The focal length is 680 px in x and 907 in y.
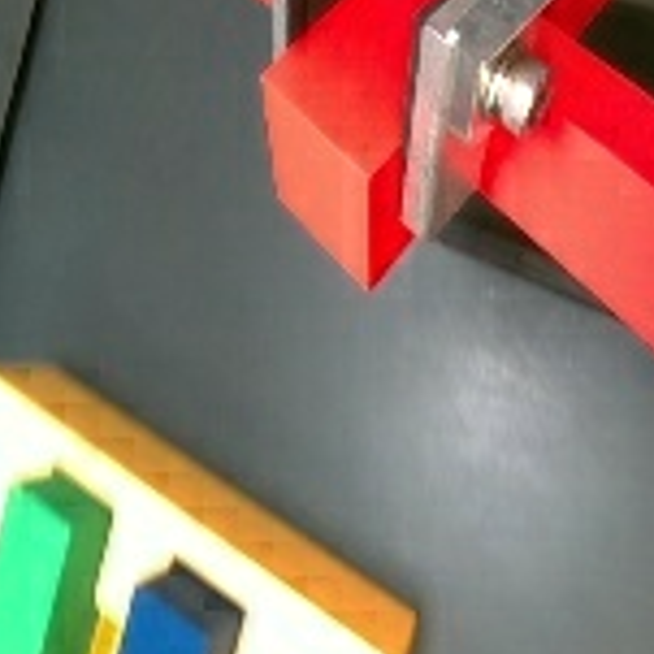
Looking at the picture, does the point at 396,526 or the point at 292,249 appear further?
the point at 292,249

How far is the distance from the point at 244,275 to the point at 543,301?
0.492 feet

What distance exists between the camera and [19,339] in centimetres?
41.1

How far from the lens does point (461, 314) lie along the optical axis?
0.313 m

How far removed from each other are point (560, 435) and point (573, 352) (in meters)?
0.027

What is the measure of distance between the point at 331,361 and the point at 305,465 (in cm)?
4.1

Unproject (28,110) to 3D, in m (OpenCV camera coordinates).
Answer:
(-0.185, -0.101, 0.413)

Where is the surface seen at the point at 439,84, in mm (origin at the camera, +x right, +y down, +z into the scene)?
(21, -34, 125)

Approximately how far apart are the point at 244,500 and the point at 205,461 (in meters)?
0.031

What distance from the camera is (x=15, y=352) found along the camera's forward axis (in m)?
0.412

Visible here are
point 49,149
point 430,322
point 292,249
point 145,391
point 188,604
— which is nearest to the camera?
point 188,604

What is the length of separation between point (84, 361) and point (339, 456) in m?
0.161

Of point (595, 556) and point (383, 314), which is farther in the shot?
point (383, 314)

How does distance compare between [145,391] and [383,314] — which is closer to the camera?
[383,314]

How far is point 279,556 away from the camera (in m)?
0.307

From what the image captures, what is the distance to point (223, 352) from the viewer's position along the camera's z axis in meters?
0.358

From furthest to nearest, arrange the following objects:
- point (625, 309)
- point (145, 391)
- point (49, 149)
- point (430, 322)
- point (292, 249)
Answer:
point (49, 149)
point (145, 391)
point (292, 249)
point (430, 322)
point (625, 309)

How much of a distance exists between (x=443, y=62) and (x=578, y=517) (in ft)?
0.704

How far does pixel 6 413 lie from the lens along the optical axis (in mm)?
341

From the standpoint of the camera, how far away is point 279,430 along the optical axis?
1.134ft

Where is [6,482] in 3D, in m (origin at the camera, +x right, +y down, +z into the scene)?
(-0.159, 0.058, 0.339)

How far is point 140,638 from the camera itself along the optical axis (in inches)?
10.85

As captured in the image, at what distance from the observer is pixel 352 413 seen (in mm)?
331
